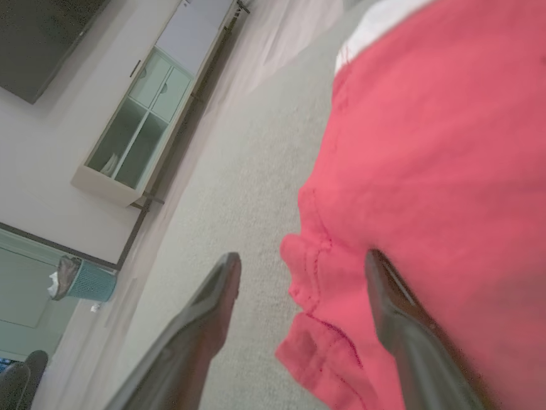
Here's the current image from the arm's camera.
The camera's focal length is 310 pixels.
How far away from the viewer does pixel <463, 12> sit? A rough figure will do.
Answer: approximately 0.1 m
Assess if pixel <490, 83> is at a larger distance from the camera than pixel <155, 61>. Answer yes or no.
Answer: no
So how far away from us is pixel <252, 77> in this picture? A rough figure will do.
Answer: approximately 1.9 m
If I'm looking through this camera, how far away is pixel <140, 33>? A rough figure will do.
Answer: approximately 2.6 m
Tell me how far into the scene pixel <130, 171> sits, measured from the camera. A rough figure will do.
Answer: approximately 2.1 m
